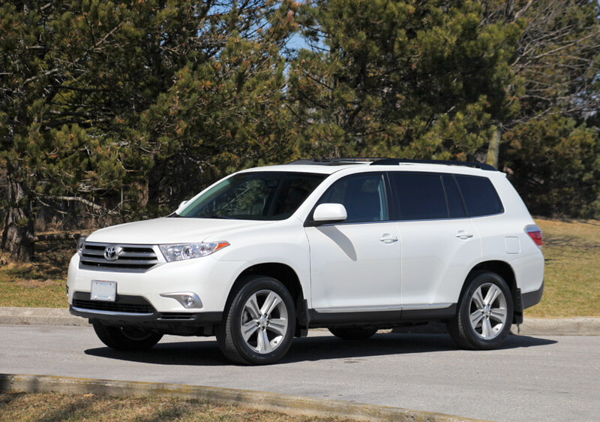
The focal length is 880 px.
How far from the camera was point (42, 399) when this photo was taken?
607 cm

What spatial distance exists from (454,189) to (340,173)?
1644 mm

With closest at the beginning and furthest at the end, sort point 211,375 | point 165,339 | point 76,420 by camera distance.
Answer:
point 76,420 < point 211,375 < point 165,339

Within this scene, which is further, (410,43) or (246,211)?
(410,43)

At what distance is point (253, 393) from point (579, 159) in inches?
1524

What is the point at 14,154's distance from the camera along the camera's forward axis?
1566 cm

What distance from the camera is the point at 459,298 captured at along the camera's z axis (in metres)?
9.50

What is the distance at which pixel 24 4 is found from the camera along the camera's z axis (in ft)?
58.8

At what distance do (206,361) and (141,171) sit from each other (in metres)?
9.83

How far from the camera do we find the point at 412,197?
9.30 metres

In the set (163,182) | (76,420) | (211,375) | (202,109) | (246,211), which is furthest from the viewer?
(163,182)

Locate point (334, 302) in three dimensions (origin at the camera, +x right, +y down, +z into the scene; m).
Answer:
(0.33, 0.88, 8.46)

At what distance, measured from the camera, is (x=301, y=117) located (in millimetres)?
23328

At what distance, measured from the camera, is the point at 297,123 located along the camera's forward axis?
23328 millimetres

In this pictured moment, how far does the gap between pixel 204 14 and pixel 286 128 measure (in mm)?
3439

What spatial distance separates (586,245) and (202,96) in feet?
64.7

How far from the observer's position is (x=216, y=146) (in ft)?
65.5

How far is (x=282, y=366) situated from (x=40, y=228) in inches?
940

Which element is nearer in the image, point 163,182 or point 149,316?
point 149,316

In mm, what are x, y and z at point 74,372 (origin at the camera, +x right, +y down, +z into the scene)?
(-1903, 1365, 7461)

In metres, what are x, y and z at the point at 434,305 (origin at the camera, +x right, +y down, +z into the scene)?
(1.40, 0.98, 9.20)

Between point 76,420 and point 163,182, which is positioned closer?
point 76,420

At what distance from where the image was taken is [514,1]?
29750 mm
